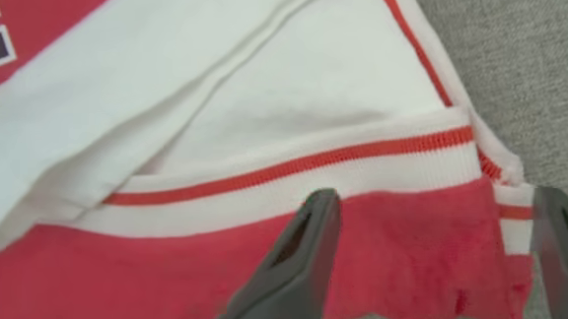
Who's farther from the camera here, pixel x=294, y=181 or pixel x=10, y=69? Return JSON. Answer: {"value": "pixel x=10, y=69"}
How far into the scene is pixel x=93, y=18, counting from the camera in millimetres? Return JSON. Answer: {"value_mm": 143}
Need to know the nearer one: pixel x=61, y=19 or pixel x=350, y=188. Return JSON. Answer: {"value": "pixel x=350, y=188"}
